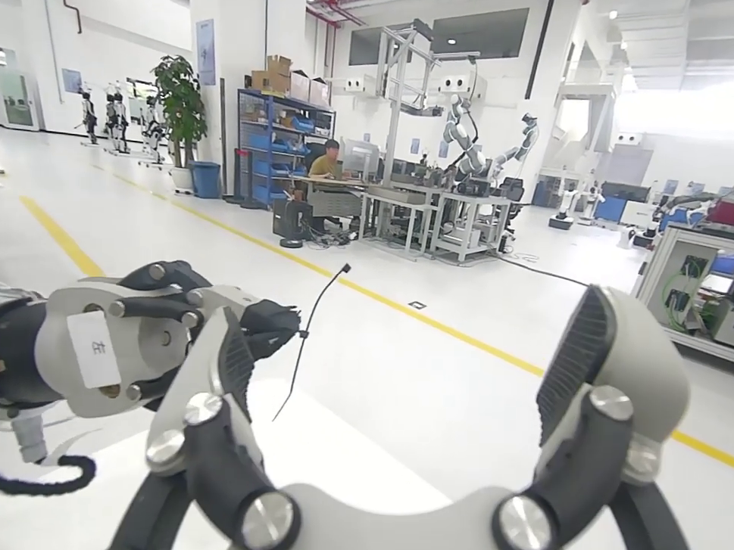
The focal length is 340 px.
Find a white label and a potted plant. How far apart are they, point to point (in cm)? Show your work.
White label: at (89, 330), depth ≈ 17.0 cm
Potted plant: at (179, 97), depth ≈ 469.3 cm
Gap in the image plane ≈ 392.0 cm
Depth gap = 469.3 - 17.0 = 452.3 cm
Straight-line distance = √(gap in the image plane² + depth gap²) = √(392.0² + 452.3²) = 598.5 cm
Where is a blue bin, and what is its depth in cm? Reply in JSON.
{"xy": [207, 186], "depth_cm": 498.3}
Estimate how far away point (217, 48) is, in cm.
432.1
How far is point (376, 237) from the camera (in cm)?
447.2
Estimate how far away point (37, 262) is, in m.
2.389
